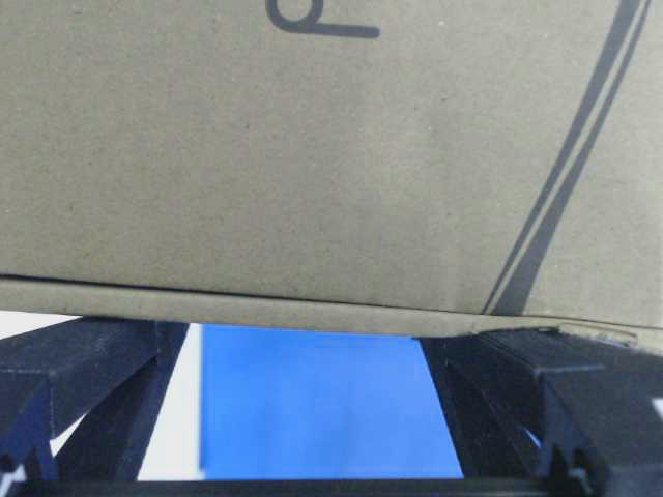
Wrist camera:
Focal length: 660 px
Find the box wall and give the pixel.
(312, 155)
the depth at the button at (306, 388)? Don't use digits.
not found
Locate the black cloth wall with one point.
no black cloth wall visible
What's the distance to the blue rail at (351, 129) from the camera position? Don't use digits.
not in view
